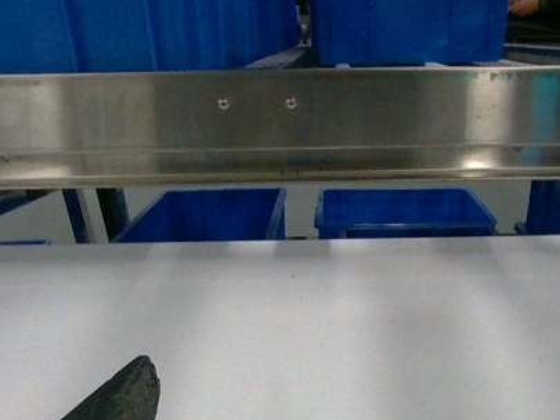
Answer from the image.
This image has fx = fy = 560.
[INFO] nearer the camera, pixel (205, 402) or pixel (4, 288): pixel (205, 402)
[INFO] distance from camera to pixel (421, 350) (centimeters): 41.5
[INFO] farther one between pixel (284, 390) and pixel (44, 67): pixel (44, 67)
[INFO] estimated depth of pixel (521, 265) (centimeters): 51.2
